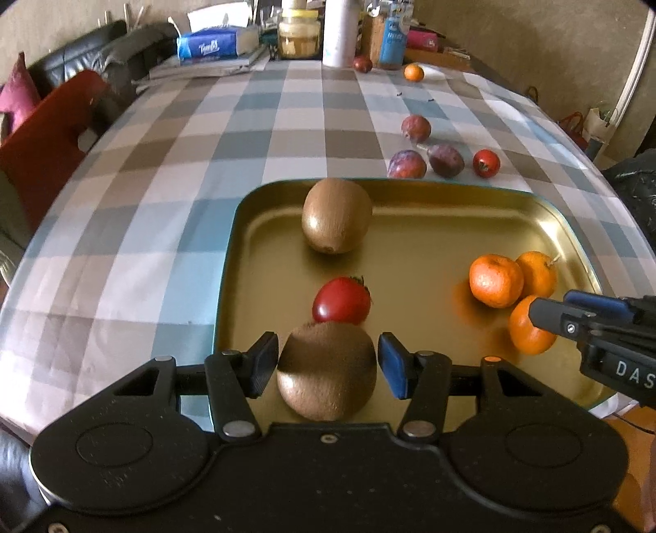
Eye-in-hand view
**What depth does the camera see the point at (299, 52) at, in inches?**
Somewhere near 20.5 inches.

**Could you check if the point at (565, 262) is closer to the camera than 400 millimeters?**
Yes.

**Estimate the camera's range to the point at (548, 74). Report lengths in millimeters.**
The depth is 1328 millimeters.

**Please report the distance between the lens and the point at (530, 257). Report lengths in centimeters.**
Somewhere near 20.9 centimeters.

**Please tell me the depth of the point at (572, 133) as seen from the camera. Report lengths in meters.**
I'd say 1.553 meters.

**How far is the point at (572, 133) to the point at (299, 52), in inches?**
Best guess: 85.2 inches.

